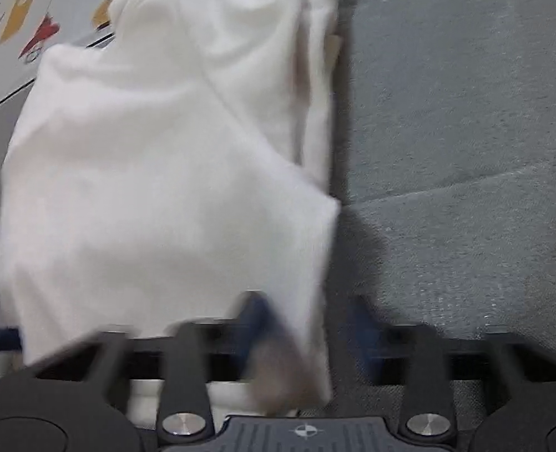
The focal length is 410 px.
Query: Work out how much farther the spot at pixel (381,69) lies from the camera than the spot at pixel (188,372) does. I need it in millimeters.
Result: About 143 millimetres
Query: From where this photo was taken, how far away is the spot at pixel (539,251)? I need it in millimeters.
Result: About 162 millimetres
Query: Measure how far the spot at pixel (253,78) and the spot at pixel (15,24) are from each other. I need it in millimeters.
Result: About 516 millimetres
Query: Is the spot at pixel (253,78) nearer the camera than the spot at pixel (15,24), or is it the reverse?
Result: The spot at pixel (253,78)
